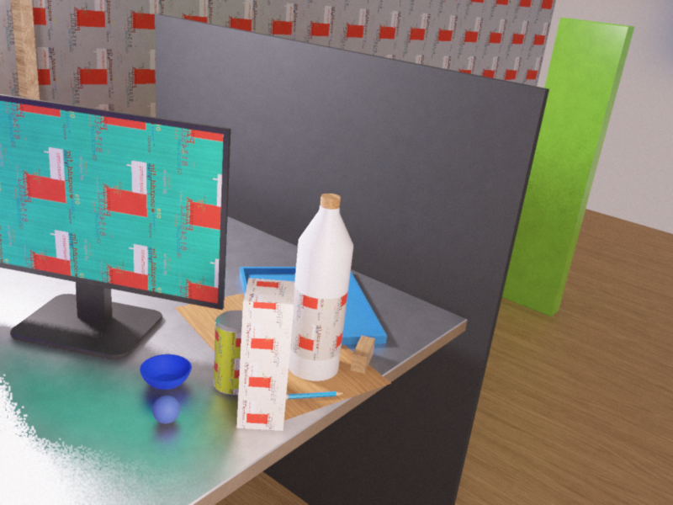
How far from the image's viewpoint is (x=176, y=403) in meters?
0.939

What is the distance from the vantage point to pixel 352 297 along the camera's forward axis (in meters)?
1.373

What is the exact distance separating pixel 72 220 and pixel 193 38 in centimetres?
93.4

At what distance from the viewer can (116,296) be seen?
4.197ft

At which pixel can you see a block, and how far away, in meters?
(362, 354), 1.113 meters

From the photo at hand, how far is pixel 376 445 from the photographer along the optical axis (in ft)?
5.822

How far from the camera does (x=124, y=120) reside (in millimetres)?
1001

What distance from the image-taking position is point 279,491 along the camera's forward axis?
2070 mm

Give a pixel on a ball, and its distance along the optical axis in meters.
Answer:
[166, 409], 0.927 meters

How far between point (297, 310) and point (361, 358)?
0.148m

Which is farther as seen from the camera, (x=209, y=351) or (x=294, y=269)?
(x=294, y=269)

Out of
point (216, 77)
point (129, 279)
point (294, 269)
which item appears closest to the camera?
point (129, 279)

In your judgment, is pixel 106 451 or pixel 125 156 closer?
pixel 106 451

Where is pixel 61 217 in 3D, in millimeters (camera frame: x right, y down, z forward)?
(-463, -59, 1088)

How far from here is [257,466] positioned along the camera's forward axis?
2.957 ft

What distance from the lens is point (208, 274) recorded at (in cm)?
107.4

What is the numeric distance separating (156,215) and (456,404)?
2.913 feet

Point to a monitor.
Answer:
(110,218)

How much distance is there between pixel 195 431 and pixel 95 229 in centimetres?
38.8

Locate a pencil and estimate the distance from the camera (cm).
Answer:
(312, 395), 103.6 cm

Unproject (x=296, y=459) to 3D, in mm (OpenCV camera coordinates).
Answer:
(-124, 643, 2012)
